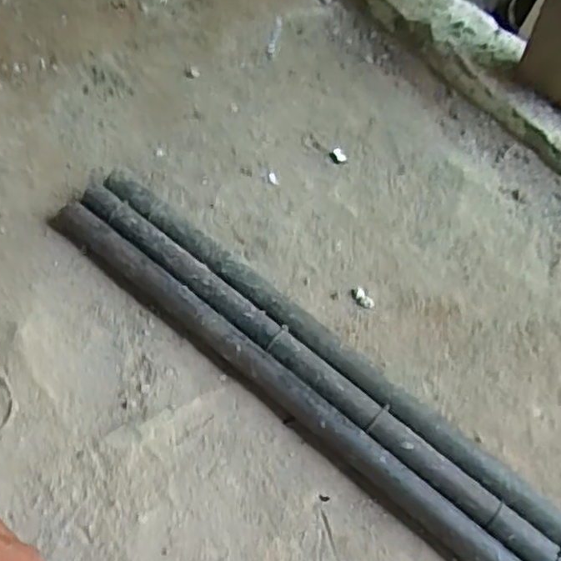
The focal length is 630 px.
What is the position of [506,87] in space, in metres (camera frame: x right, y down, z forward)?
(0.274, -0.231, 0.864)

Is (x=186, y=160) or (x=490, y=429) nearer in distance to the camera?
(x=490, y=429)

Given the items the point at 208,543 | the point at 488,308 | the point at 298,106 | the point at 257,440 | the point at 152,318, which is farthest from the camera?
the point at 298,106

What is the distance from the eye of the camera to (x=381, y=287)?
27.94 inches

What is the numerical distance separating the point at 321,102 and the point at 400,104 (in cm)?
10.8

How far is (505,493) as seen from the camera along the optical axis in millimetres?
546

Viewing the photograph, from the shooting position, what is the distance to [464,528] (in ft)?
1.694

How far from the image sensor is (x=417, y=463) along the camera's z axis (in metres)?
0.546

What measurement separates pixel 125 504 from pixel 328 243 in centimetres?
35.9

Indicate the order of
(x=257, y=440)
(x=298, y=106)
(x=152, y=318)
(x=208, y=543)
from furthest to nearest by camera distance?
(x=298, y=106), (x=152, y=318), (x=257, y=440), (x=208, y=543)

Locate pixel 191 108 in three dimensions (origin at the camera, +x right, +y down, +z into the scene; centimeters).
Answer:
(-11.1, -20.4, 79.7)

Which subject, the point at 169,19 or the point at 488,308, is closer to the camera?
the point at 488,308

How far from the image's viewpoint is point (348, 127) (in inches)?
30.70

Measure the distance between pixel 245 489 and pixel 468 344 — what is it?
279 mm

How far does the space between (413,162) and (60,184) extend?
40.8 centimetres

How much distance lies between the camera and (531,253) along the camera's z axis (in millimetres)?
753

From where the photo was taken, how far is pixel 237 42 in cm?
89.2

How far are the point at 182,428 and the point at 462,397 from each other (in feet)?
0.887

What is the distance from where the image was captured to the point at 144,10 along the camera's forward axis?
881 mm

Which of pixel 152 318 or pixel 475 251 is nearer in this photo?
pixel 152 318

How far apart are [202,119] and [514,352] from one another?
0.443 metres

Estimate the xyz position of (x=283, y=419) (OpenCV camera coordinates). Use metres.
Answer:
(0.002, 0.131, 0.582)

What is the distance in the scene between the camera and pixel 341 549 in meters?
0.518
